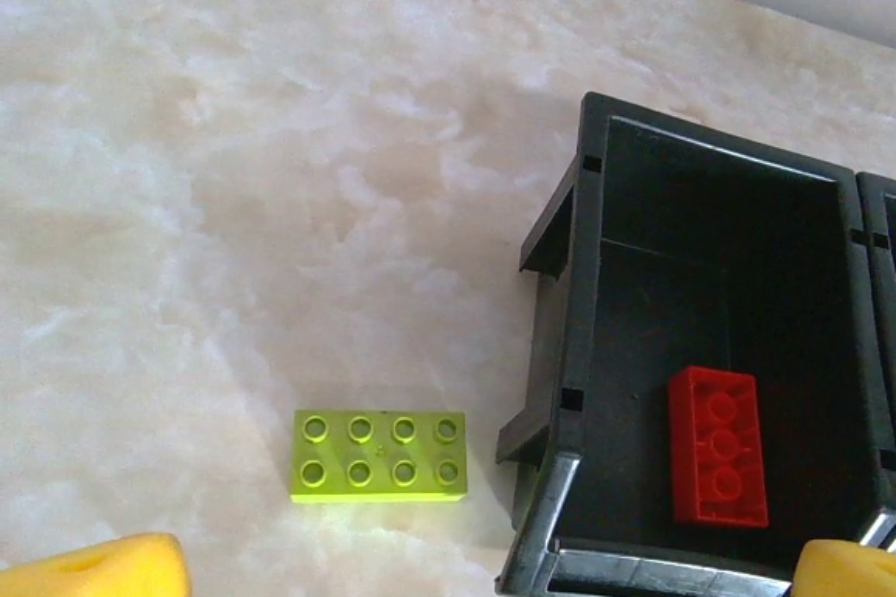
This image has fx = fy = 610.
<question>Does the red brick seen at (718, 445) measure wider than 5 centimeters across? Format: JSON</question>
<answer>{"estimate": false}</answer>
<question>How far away from the viewer does the red brick seen at (718, 445) sit in centimetres? A rough figure will do. Format: JSON</question>
<answer>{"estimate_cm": 26}</answer>
<question>Not the length, the width: how wide is the lime brick seen at (380, 455) in centimetres? A rough figure will do. Format: JSON</question>
<answer>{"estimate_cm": 3}</answer>
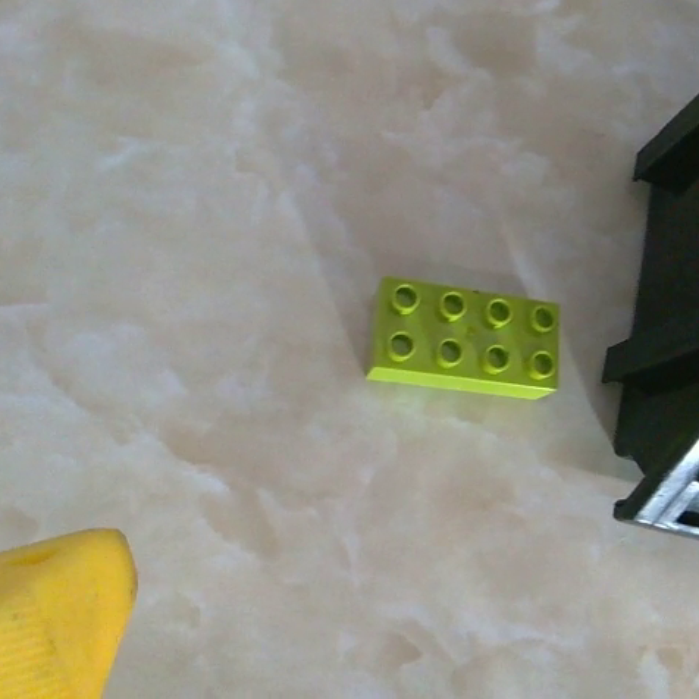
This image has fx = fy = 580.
<question>How far away from the viewer does the lime brick sit in centimetres? A rough figure will do. Format: JSON</question>
<answer>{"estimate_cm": 19}</answer>
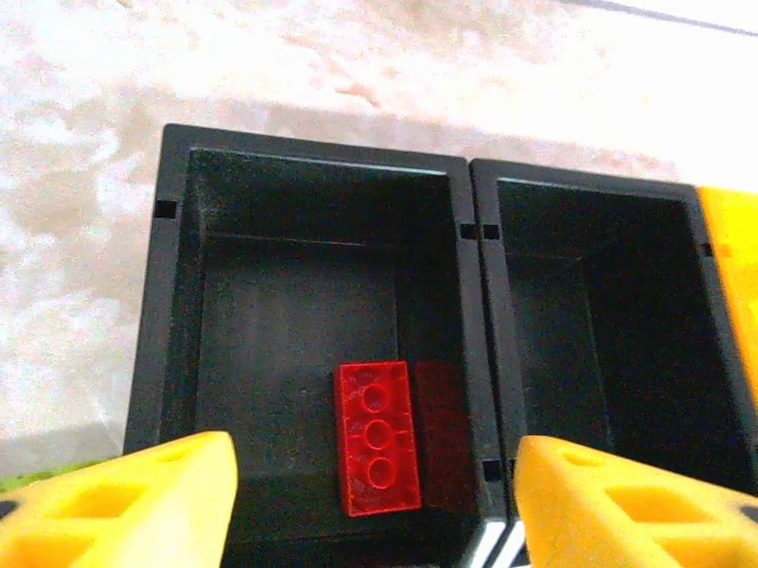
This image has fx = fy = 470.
<question>How far away from the viewer does the black bin sit in centimetres? A rough figure will do. Format: JSON</question>
<answer>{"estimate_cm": 17}</answer>
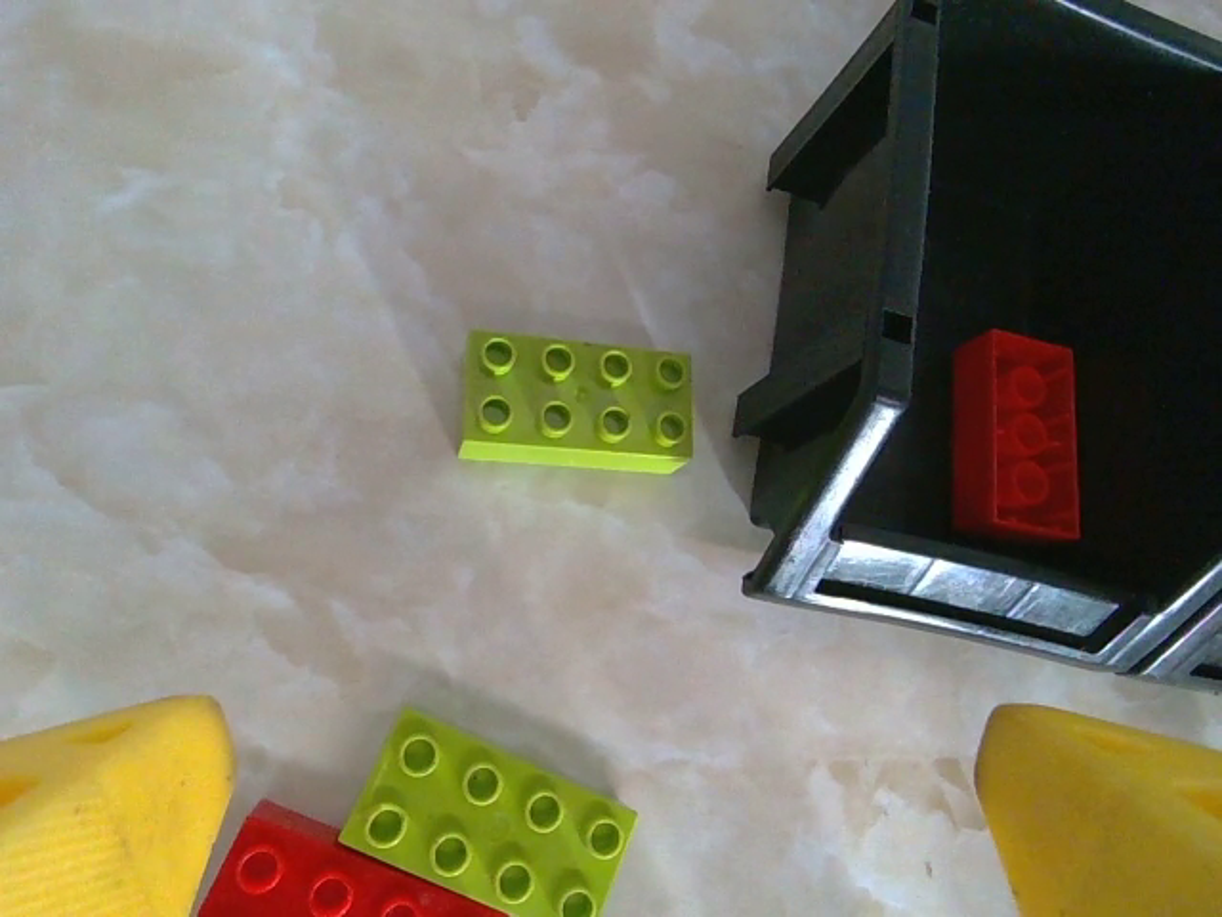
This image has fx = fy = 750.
<question>How far away from the viewer does the red lego seen at (1018, 436) sit in centimetres? A rough figure will do. Format: JSON</question>
<answer>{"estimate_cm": 24}</answer>
